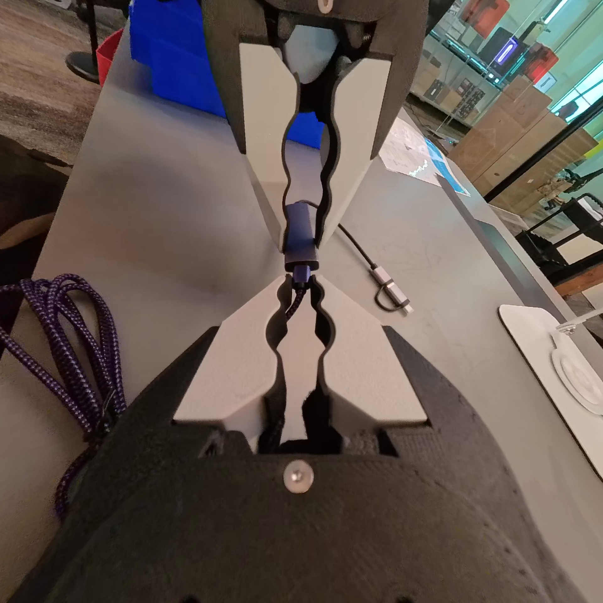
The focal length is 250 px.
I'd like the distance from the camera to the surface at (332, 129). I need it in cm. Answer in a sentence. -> In camera coordinates, the surface at (332, 129) has a depth of 13.1 centimeters.
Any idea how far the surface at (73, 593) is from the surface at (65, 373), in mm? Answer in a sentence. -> Measured in 3D, the distance from the surface at (73, 593) to the surface at (65, 373) is 112 millimeters.
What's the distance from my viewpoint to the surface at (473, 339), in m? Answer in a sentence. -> Looking through the camera, the surface at (473, 339) is about 0.294 meters away.
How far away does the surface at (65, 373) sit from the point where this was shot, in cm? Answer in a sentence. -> In camera coordinates, the surface at (65, 373) has a depth of 11.8 centimeters.
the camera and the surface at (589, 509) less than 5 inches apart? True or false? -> false
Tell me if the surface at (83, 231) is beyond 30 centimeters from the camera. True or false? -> false
